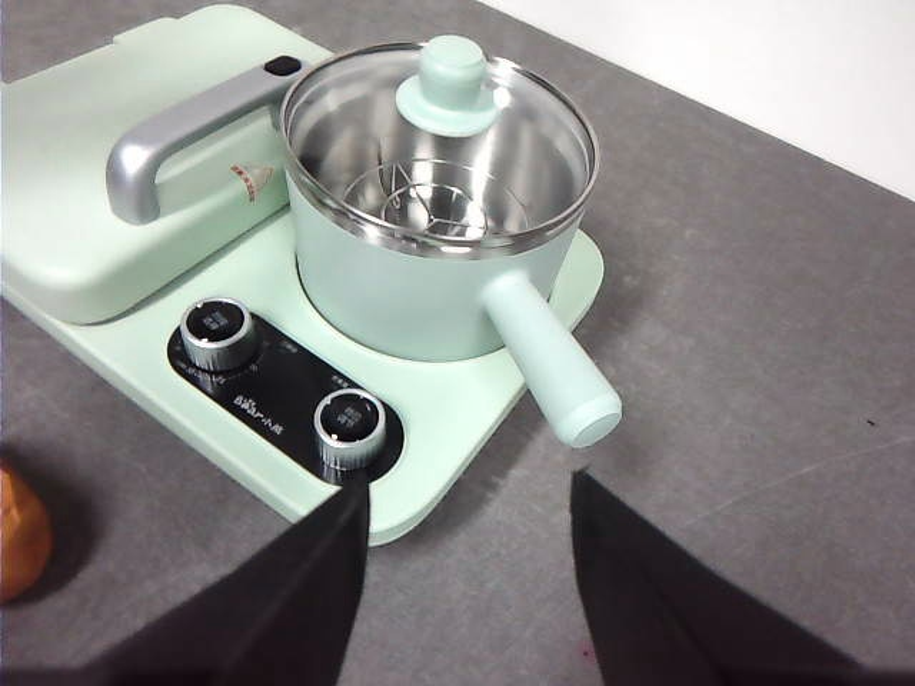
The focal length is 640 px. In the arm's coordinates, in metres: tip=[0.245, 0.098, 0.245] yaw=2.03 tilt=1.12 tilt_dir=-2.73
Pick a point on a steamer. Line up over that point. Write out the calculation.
Steamer: at (416, 279)
Spot straight below the gripper: below the picture
Offset right in the picture ≈ -0.015 m
Offset up in the picture ≈ 0.159 m
Picture right, in the arm's axes = (cos(yaw), sin(yaw)) = (cos(2.03), sin(2.03)) = (-0.443, 0.896)
Picture up, in the arm's axes = (-sin(yaw), cos(yaw)) = (-0.896, -0.443)
Move = offset right * picture right + offset up * picture up = -0.015 * (-0.443, 0.896) + 0.159 * (-0.896, -0.443) = (-0.136, -0.084) m
Target = tip + move = (0.245, 0.098) + (-0.136, -0.084) = (0.109, 0.014) m
Length of the move = sqrt((-0.136)^2 + (-0.084)^2) = 0.160 m
Lined up before the move (within 0.02 m)? 0.160 >= 0.02, so no
